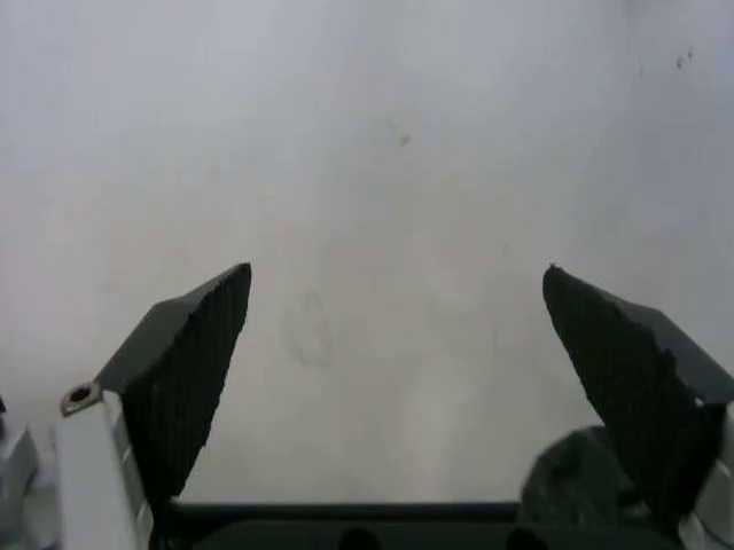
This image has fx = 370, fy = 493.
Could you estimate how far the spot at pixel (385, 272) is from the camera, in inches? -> roughly 17.6 inches
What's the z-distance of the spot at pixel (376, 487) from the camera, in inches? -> roughly 21.5 inches
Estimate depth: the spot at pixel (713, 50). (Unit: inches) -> roughly 14.7 inches
